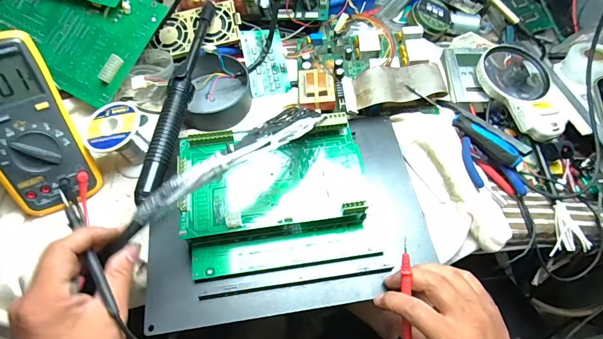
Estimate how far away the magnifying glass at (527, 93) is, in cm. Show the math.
Edge pixels: (487, 49), (562, 133)
Real span ≈ 14.9 cm
Span in the image = √((562 − 487)² + (133 − 49)²) = 113 px
Focal length ≈ 360 px
Distance from the camera = focal length × real span ÷ span in the image = 360 × 14.9 ÷ 113 = 47.5 cm
